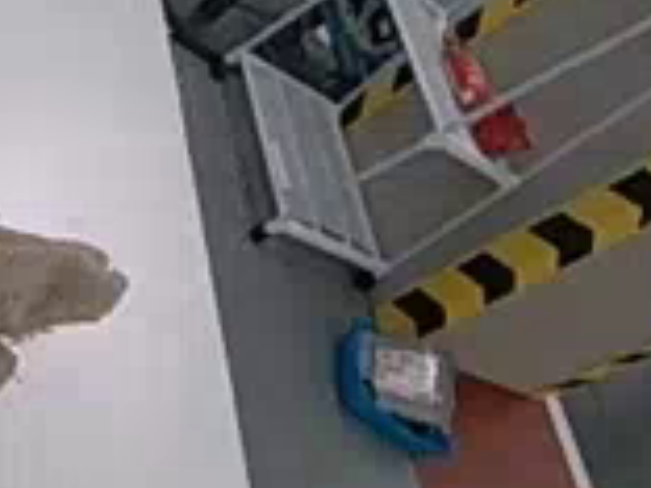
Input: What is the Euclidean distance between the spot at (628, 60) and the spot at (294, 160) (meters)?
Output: 0.761 meters
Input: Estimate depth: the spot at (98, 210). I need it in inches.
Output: 16.4 inches
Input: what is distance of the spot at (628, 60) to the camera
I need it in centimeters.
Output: 213.1 centimeters
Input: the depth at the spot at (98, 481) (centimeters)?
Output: 34.1 centimeters
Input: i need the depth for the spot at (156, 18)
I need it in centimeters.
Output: 54.5 centimeters
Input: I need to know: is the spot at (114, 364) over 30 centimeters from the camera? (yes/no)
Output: Yes
